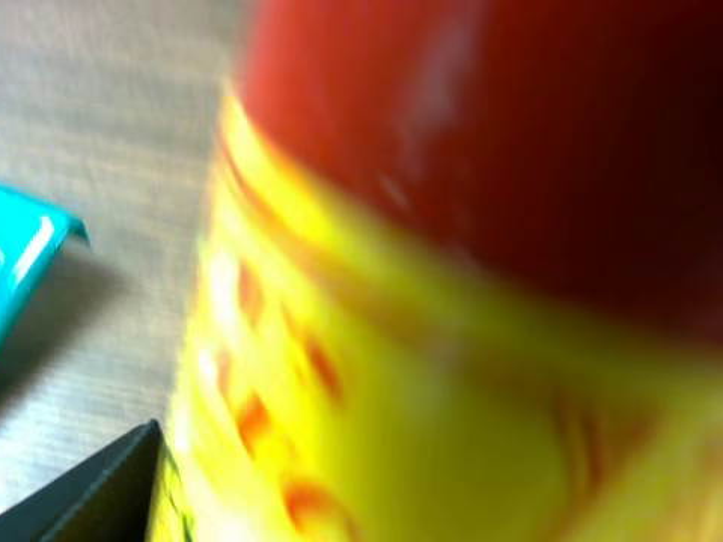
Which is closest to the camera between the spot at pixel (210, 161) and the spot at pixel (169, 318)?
the spot at pixel (169, 318)
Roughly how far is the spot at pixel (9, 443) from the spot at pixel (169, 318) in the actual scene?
0.055 metres
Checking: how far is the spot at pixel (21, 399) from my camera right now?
0.135 metres
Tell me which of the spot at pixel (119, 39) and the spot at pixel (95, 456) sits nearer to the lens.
the spot at pixel (95, 456)
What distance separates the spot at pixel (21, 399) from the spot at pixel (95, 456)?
0.084 metres
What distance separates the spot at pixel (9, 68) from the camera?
0.221 metres
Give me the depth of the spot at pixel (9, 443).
0.128 metres
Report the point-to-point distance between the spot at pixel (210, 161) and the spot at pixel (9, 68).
0.111 metres
